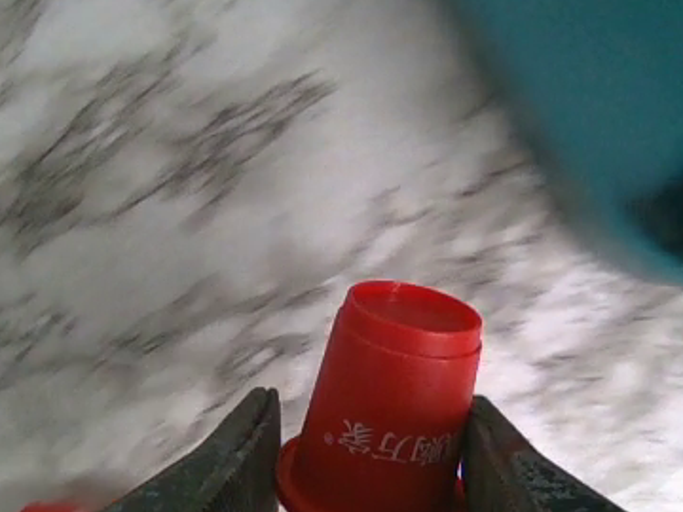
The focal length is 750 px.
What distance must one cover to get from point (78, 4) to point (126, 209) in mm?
76

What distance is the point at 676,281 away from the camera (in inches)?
7.62

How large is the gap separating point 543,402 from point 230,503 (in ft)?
0.601

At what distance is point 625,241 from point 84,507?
0.194 meters

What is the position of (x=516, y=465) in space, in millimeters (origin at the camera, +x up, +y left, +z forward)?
(-29, -24, 100)

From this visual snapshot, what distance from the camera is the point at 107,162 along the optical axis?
0.882ft

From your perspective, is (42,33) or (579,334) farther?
(42,33)

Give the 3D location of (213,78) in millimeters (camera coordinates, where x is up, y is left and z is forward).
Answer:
(62, 45, 272)

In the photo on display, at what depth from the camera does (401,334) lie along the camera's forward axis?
0.390 feet

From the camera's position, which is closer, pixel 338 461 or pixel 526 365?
pixel 338 461

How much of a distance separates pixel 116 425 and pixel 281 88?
0.431 feet

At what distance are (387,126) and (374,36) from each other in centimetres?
3.3

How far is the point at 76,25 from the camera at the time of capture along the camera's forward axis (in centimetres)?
27.6

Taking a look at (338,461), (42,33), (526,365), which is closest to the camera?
(338,461)

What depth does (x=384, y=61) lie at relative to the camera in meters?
0.272

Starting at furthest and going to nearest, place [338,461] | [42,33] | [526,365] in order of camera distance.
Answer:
[42,33]
[526,365]
[338,461]

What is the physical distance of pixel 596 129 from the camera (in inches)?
10.35

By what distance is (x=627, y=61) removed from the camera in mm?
267

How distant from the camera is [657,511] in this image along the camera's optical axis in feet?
0.808

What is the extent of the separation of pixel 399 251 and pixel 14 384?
14.1cm

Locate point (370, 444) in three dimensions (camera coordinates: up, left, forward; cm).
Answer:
(-3.1, -0.5, 12.0)

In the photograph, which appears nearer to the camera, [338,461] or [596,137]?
[338,461]

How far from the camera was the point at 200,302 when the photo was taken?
26.1cm
